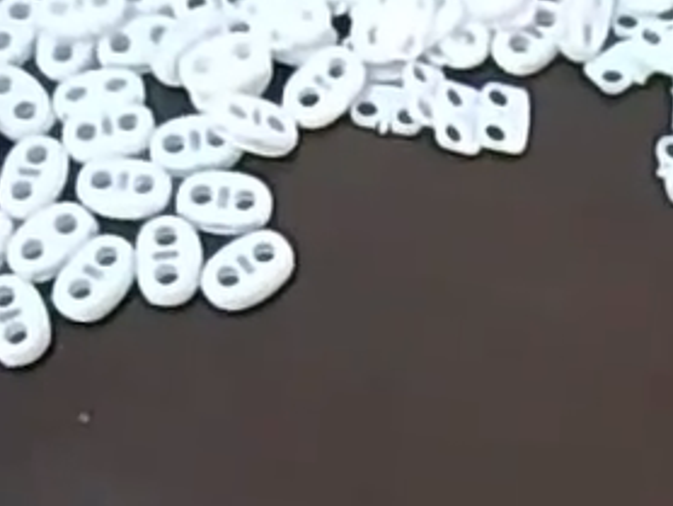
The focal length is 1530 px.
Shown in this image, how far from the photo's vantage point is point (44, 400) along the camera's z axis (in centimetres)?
34.2

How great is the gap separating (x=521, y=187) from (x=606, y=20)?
50mm

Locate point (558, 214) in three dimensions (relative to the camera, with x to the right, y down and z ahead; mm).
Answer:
(52, -9, 359)

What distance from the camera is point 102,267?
35.3 cm

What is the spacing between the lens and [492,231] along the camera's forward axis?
1.169 feet

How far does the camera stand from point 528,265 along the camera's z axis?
35.1 centimetres

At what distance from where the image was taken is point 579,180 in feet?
1.194

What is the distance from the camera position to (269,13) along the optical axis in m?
0.379

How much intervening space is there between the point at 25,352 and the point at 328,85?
0.098m

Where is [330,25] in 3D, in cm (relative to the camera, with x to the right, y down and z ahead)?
(-0.2, -5.6, 37.8)

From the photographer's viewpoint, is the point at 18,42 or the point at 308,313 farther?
the point at 18,42

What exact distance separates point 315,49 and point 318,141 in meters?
0.023

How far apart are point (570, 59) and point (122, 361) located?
0.434 ft

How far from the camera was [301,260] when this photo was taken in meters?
0.355

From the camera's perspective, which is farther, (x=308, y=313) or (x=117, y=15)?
(x=117, y=15)

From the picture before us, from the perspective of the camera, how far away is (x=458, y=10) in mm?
377

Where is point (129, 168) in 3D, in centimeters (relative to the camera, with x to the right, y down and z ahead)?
(-5.0, -2.0, 36.6)

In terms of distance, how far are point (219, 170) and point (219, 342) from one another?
0.045 meters

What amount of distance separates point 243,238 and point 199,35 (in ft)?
0.183

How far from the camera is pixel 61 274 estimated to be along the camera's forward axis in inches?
13.87
